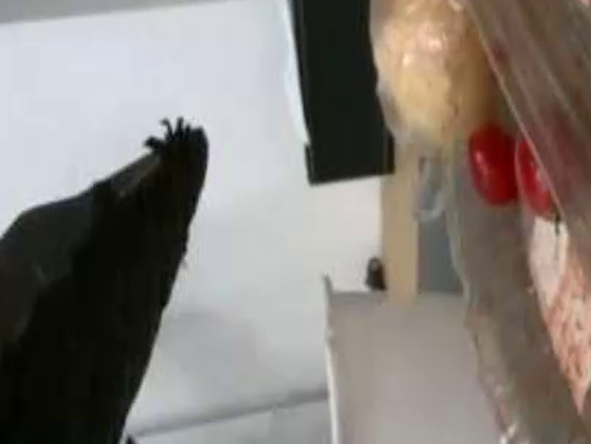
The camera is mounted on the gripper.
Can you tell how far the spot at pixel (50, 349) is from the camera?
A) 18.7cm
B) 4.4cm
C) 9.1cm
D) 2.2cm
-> C) 9.1cm
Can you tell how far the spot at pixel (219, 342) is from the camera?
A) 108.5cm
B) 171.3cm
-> A) 108.5cm
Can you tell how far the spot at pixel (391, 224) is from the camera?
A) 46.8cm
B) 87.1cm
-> B) 87.1cm
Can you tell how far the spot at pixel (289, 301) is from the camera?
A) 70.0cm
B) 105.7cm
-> B) 105.7cm
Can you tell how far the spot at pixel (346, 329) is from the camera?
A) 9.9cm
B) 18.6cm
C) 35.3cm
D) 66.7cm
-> C) 35.3cm
